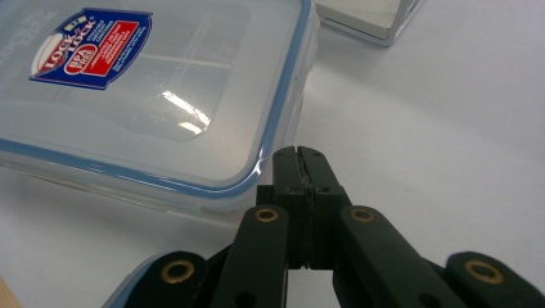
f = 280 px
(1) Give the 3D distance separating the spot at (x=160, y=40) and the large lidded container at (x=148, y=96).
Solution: 0.034 m
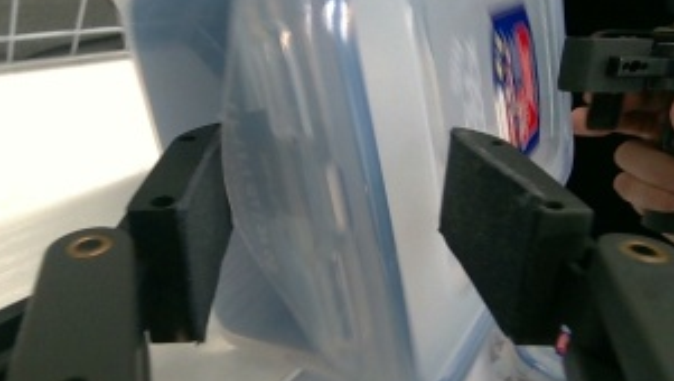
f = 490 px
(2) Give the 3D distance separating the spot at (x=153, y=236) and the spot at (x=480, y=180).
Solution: 0.060 m
